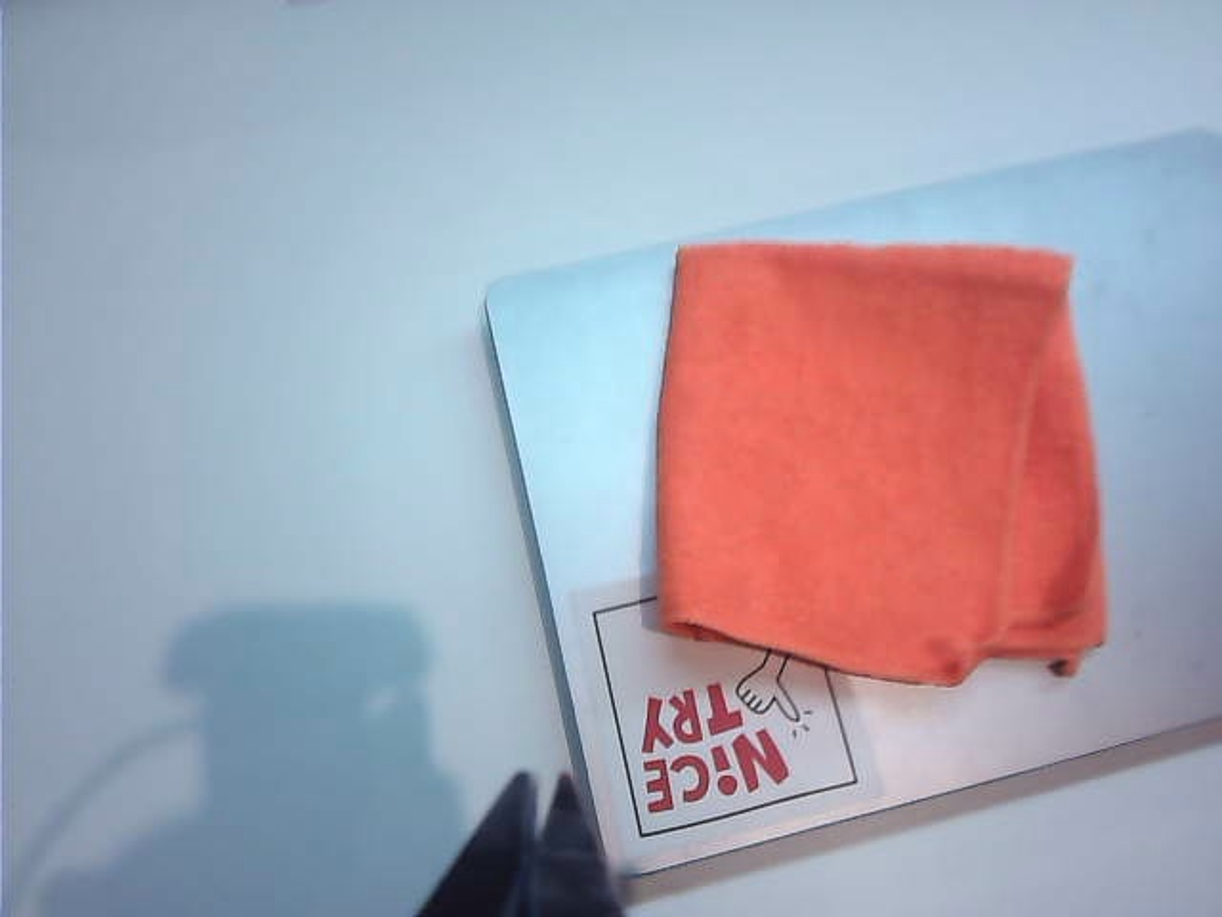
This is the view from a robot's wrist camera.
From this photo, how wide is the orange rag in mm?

~156 millimeters.

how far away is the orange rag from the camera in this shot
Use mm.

~310 millimeters.

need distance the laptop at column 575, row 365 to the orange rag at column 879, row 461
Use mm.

~120 millimeters.

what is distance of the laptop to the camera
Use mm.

~338 millimeters.

